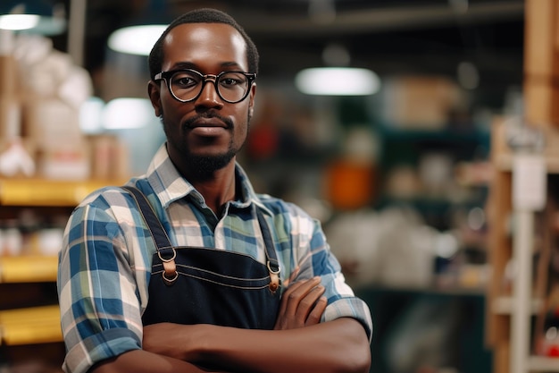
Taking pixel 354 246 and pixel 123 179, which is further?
pixel 354 246

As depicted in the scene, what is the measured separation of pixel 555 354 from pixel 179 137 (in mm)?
2876

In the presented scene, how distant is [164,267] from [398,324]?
236 inches

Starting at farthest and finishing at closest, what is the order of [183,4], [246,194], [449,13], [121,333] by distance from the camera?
[449,13]
[183,4]
[246,194]
[121,333]

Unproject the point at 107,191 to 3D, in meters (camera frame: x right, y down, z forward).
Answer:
(-0.37, 0.01, 1.86)

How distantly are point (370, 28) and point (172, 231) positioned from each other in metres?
8.79

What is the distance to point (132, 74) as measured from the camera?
8.08m

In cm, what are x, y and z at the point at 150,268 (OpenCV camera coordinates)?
(-27, 17, 181)

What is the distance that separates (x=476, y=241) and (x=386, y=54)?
517 cm

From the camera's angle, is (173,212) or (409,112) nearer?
(173,212)

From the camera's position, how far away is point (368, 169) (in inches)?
422

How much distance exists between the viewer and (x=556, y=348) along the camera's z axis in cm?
414

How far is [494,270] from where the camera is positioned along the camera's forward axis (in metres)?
4.79

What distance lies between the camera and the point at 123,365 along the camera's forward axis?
1.69 metres

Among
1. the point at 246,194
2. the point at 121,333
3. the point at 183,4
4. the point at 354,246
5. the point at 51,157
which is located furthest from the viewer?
the point at 354,246

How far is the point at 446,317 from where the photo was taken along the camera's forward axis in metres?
7.31

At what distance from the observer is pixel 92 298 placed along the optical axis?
1742 mm

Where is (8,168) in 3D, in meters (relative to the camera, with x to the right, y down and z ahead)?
(-1.21, -0.08, 3.81)

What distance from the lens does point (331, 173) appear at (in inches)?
439

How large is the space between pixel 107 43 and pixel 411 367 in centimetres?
369

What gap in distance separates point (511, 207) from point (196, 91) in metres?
3.27

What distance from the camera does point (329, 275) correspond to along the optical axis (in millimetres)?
2098

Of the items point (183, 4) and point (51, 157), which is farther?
point (183, 4)
